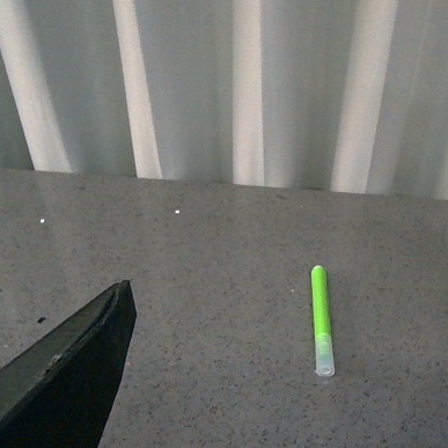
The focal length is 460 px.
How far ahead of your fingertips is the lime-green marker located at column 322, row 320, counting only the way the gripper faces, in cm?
24.9 cm.
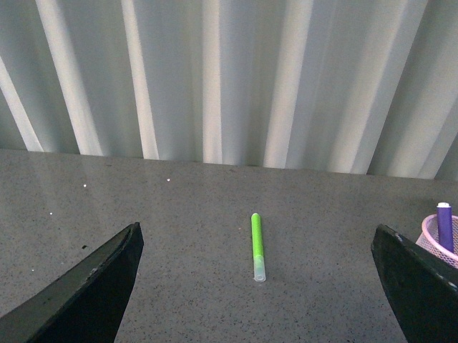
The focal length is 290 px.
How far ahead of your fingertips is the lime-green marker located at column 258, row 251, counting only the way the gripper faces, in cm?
23.9 cm.
